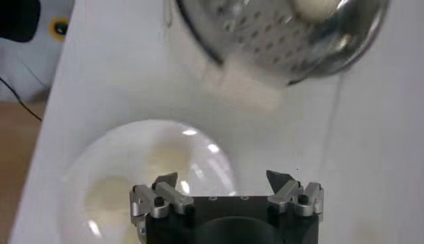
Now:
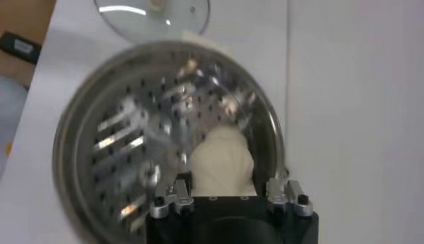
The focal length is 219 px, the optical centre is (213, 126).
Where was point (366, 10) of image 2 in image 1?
out of view
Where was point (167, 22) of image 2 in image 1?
out of view
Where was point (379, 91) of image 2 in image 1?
out of view
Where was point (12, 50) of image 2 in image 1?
out of view
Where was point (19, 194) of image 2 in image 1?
[89, 24]
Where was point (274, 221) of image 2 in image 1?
on the gripper
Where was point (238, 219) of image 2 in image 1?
on the gripper
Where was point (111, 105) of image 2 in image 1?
out of view
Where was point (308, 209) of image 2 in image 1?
on the gripper
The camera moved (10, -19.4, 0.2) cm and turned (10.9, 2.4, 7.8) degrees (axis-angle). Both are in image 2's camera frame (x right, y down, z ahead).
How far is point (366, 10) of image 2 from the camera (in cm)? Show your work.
Match in image 1: out of view, so can't triangulate
Depth by eye ≈ 46.3 cm
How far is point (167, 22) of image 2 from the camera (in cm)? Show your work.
Match in image 1: out of view, so can't triangulate
Depth by eye ≈ 55.2 cm
